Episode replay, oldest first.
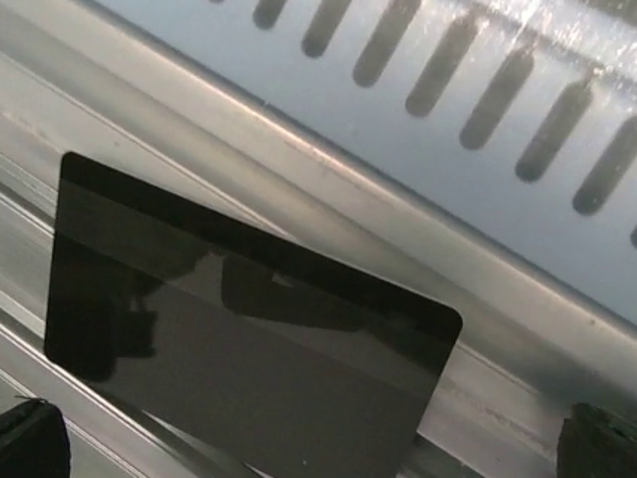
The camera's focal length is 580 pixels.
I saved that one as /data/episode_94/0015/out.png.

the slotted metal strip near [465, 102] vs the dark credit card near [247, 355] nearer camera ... The slotted metal strip.
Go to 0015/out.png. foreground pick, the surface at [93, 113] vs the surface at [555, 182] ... The surface at [555, 182].
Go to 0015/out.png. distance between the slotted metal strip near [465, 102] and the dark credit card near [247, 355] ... 6.5 centimeters.
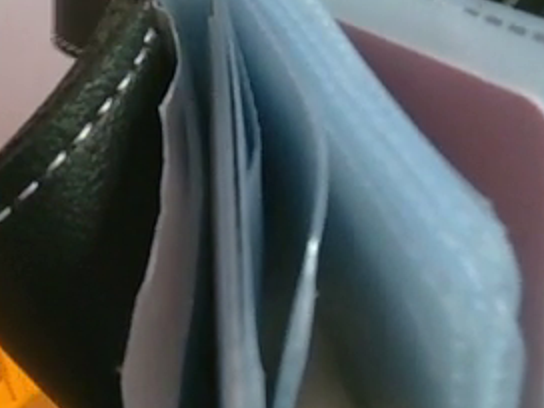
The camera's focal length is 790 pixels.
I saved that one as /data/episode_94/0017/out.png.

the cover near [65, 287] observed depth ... 7.2 centimeters.
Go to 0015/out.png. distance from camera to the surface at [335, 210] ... 11.0 centimeters.
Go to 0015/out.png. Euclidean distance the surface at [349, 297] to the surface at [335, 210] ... 1.6 centimeters.
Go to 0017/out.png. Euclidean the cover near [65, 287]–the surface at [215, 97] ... 2.4 centimeters.
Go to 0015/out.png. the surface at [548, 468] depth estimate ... 10.9 centimeters.
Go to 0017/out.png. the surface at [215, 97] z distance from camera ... 7.9 centimeters.
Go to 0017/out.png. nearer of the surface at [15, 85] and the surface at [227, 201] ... The surface at [227, 201].
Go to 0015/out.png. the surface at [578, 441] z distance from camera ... 8.8 centimeters.
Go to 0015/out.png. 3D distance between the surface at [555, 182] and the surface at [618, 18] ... 2.7 centimeters.
